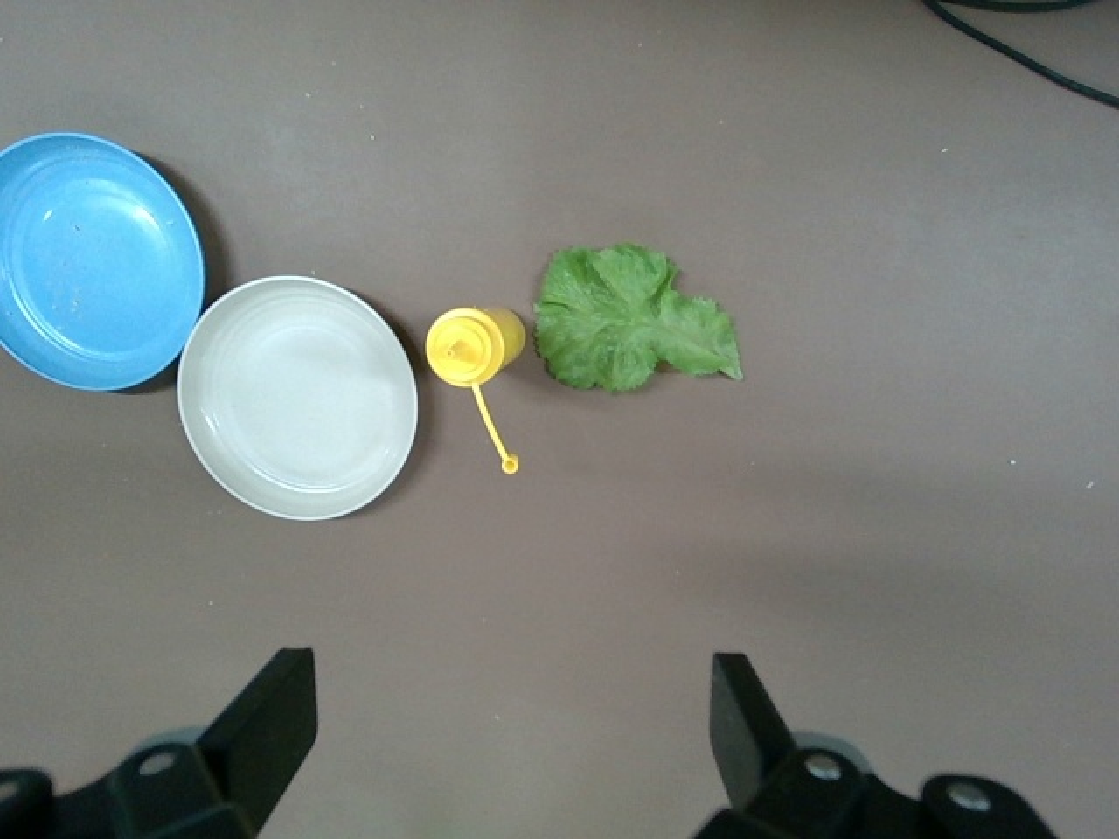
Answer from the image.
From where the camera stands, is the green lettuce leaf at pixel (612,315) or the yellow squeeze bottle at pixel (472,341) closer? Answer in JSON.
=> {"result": "yellow squeeze bottle"}
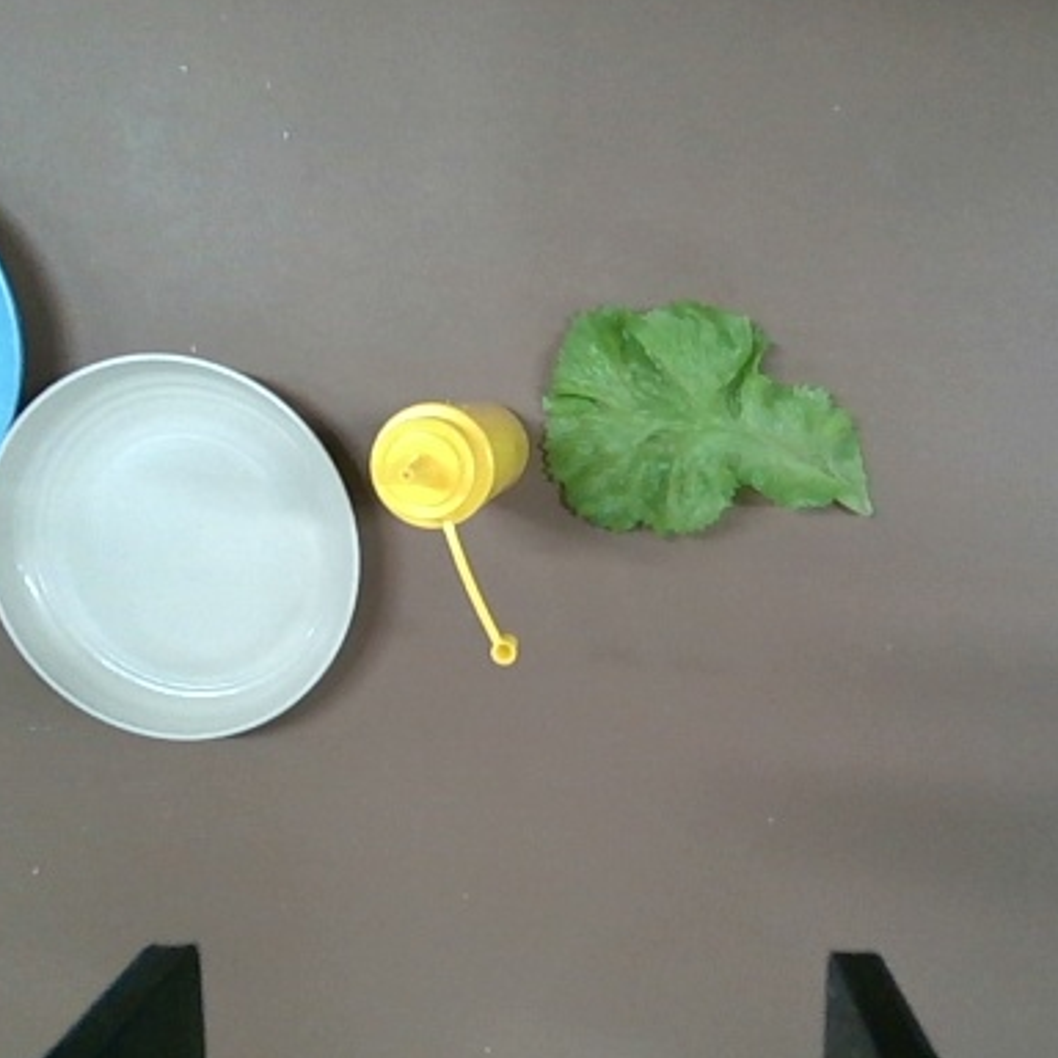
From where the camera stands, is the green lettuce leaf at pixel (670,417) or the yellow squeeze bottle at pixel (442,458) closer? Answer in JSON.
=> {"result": "yellow squeeze bottle"}
